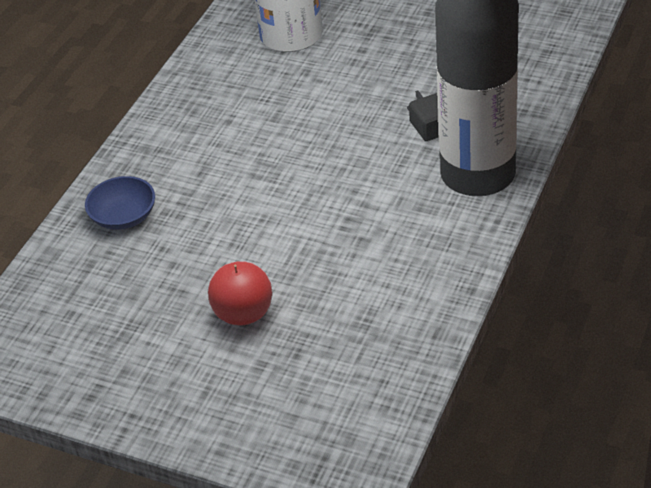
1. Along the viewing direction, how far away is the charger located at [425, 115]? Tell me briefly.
Around 1.67 meters.
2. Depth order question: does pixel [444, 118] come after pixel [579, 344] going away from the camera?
Nope.
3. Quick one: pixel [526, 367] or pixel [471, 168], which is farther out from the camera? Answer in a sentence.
My answer is pixel [526, 367].
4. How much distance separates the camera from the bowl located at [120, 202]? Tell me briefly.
Close to 1.65 meters.
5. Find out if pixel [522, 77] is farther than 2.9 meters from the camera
Nope.
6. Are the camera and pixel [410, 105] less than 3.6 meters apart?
Yep.
